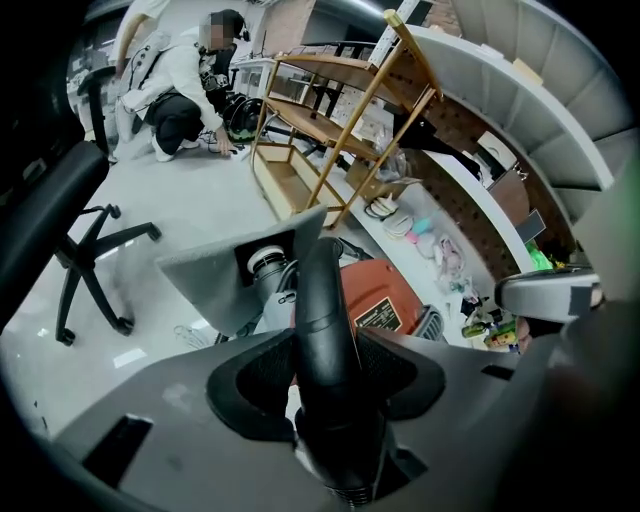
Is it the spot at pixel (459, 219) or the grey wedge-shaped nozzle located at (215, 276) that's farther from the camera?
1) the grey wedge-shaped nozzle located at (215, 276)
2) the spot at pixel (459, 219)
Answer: 2
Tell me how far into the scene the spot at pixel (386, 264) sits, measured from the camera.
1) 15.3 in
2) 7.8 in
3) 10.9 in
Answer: 2
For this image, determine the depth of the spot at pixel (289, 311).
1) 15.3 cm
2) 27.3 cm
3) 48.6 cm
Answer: 1
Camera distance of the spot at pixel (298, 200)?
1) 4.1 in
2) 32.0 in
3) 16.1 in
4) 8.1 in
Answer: 2
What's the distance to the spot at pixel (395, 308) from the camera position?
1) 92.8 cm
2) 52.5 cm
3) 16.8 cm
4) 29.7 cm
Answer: 3
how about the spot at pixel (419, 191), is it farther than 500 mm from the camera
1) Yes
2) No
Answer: 1
